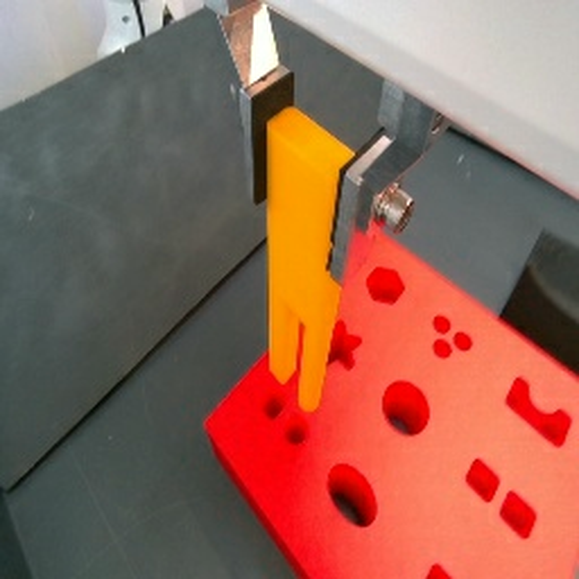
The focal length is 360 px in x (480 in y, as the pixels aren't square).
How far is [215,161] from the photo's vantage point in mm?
400

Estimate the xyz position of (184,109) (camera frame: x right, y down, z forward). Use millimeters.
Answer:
(-106, -148, 382)

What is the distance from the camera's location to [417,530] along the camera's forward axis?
0.766 ft

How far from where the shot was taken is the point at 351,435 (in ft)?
0.874

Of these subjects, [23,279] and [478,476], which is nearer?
[478,476]

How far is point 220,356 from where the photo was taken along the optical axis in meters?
0.363

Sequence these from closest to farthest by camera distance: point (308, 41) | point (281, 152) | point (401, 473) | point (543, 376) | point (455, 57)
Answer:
1. point (455, 57)
2. point (281, 152)
3. point (401, 473)
4. point (543, 376)
5. point (308, 41)

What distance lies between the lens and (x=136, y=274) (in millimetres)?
354

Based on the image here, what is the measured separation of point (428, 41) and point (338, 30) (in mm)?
22

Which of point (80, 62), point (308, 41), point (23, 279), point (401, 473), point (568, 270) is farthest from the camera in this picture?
point (80, 62)

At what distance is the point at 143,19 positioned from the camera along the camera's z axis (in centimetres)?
47.0

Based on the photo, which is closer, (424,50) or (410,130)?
(424,50)

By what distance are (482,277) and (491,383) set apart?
14.8 cm

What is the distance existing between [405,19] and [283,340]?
15.8 cm

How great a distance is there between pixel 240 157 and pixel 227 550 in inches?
12.04

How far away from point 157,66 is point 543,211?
19.10 inches

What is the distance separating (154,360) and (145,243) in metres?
0.091

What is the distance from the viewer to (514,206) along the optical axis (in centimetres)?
45.7

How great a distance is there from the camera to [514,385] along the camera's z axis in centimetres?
29.1

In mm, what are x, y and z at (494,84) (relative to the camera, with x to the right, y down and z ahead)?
(38, -28, 63)

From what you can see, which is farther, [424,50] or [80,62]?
[80,62]

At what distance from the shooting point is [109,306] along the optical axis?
34.0cm

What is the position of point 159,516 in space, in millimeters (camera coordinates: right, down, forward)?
(-101, 139, 289)
